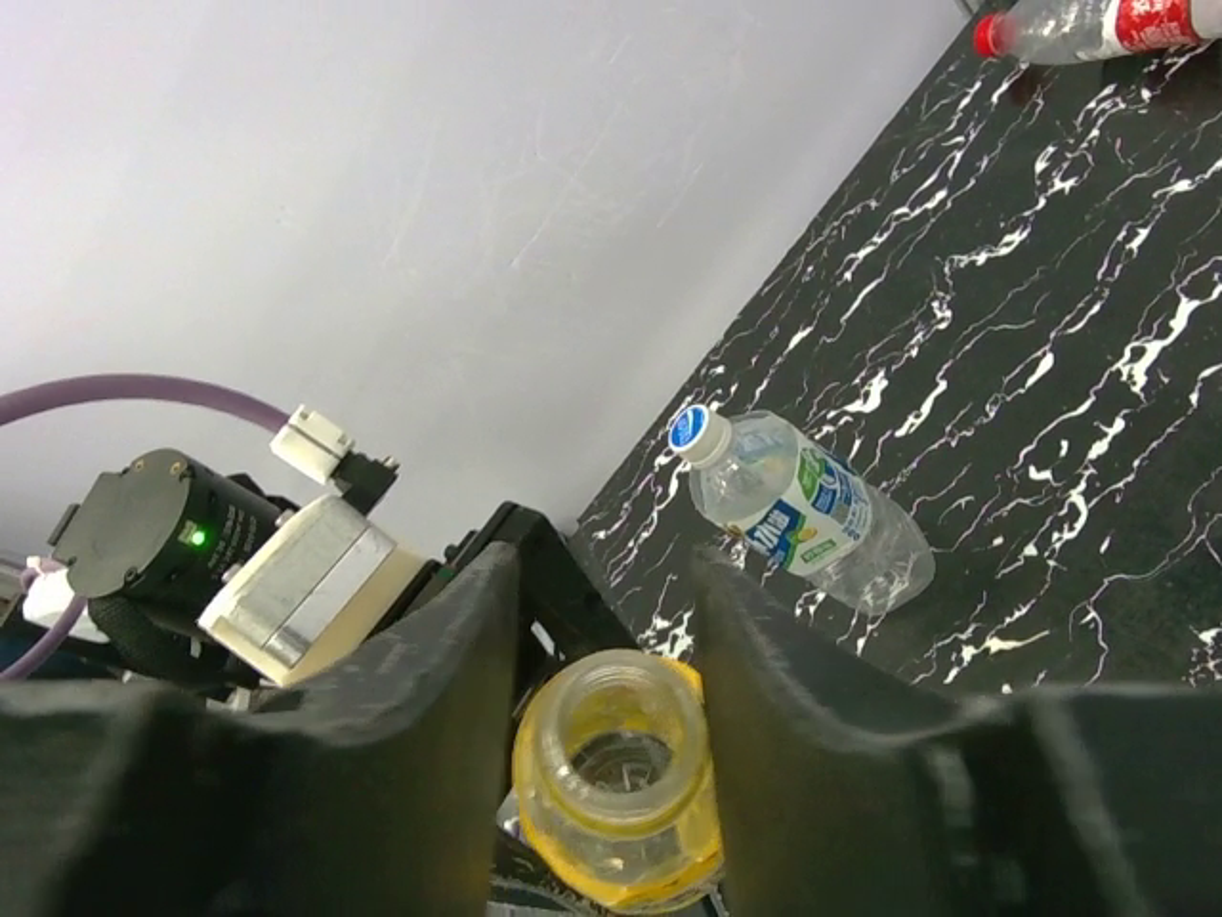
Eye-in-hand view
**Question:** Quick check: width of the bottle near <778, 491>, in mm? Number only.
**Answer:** 69

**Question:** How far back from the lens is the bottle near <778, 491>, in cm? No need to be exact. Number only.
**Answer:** 40

